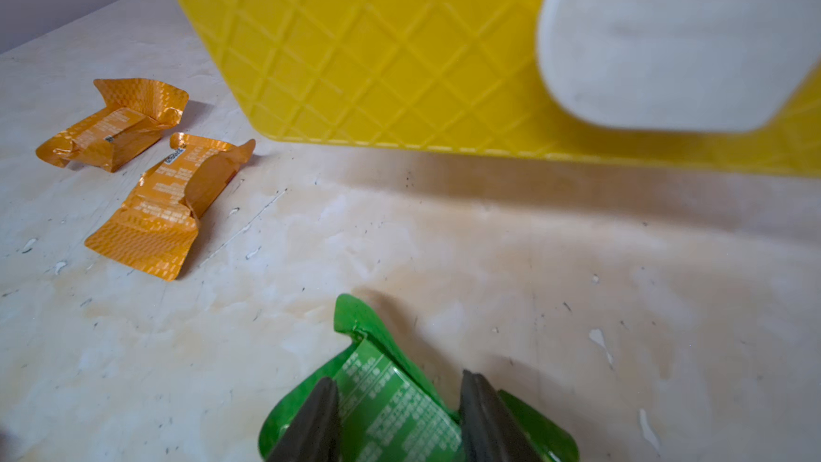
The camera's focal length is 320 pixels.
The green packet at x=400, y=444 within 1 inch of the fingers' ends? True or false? True.
